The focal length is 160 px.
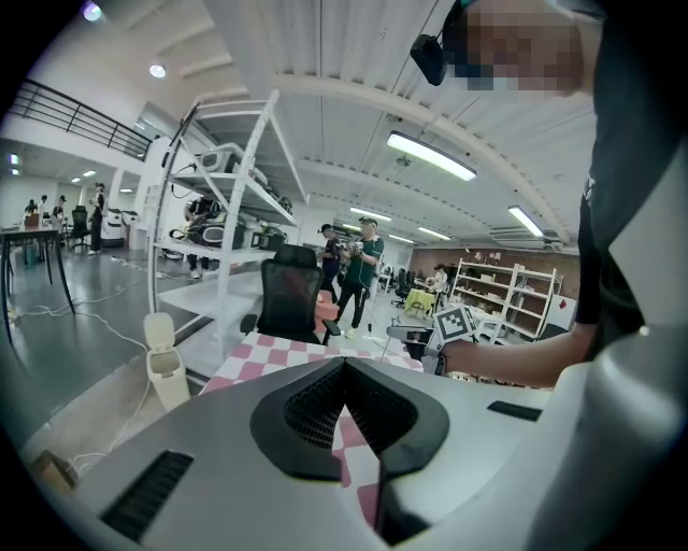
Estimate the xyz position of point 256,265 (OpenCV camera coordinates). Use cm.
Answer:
(-138.0, -18.6, 240.5)

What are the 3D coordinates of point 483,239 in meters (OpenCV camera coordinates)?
(4.331, -1.163, 4.046)

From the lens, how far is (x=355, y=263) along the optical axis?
2.166m

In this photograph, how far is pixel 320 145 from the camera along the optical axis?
7.878ft

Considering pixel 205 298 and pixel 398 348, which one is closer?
pixel 205 298

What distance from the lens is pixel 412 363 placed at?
64.9cm

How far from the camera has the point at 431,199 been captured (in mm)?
3304

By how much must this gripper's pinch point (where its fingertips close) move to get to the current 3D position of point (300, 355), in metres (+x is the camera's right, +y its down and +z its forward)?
(-0.166, 0.238, 0.447)

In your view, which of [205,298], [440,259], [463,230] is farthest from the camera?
[440,259]

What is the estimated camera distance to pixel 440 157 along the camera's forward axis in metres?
1.481

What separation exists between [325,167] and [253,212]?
84.66 inches

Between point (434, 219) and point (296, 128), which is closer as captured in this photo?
point (296, 128)

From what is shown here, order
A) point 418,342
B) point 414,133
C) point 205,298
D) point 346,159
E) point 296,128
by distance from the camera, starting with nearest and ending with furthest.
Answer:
point 418,342 < point 205,298 < point 414,133 < point 296,128 < point 346,159

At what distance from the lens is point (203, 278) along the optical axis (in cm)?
188.0

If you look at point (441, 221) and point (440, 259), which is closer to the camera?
point (441, 221)

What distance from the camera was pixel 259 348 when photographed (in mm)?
534

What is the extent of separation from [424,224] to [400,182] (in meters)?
2.446

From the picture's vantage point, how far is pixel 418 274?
561.2 centimetres

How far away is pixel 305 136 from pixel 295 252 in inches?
90.74

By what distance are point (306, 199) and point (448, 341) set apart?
267.1cm

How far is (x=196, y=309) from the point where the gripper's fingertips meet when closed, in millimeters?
1116

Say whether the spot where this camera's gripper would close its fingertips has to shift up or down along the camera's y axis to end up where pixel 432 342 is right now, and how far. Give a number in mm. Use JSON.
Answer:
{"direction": "down", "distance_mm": 91}

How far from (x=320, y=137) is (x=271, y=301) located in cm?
266.2

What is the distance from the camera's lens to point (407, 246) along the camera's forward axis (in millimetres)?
5627

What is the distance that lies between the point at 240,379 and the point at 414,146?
2.358 meters

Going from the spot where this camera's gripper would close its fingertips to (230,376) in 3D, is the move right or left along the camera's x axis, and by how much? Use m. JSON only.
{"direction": "left", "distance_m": 0.329}

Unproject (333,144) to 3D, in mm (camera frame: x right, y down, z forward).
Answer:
(-159, -2259, 2321)
